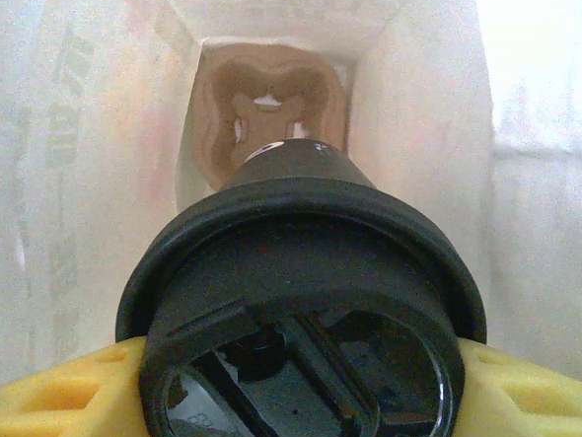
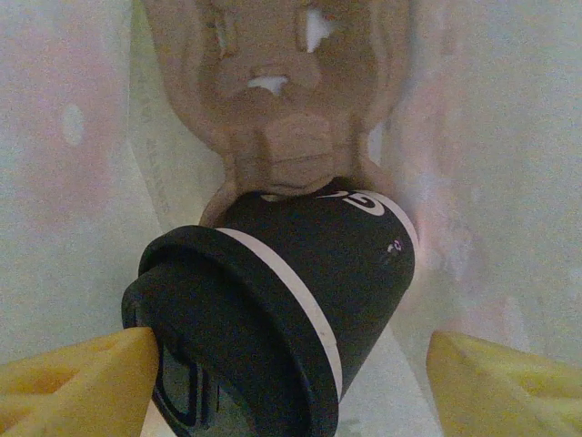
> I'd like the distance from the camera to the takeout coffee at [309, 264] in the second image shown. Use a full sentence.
The camera sees the takeout coffee at [309, 264] in the second image shown at a depth of 10.3 centimetres.
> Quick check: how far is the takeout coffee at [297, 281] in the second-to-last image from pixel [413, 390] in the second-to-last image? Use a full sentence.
distance from the takeout coffee at [297, 281] in the second-to-last image to pixel [413, 390] in the second-to-last image is roughly 3.5 centimetres
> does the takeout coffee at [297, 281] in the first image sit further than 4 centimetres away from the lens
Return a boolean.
True
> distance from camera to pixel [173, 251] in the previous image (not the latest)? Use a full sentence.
The estimated depth of pixel [173, 251] in the previous image (not the latest) from the camera is 8.1 centimetres.
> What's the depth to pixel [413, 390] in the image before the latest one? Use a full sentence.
From where the picture was taken, pixel [413, 390] in the image before the latest one is about 7.7 centimetres away.
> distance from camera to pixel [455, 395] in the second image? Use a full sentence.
Along the camera's viewing axis, pixel [455, 395] in the second image is 8.1 centimetres out.
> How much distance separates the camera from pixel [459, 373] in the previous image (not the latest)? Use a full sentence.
From the lens, pixel [459, 373] in the previous image (not the latest) is about 7.9 centimetres away.
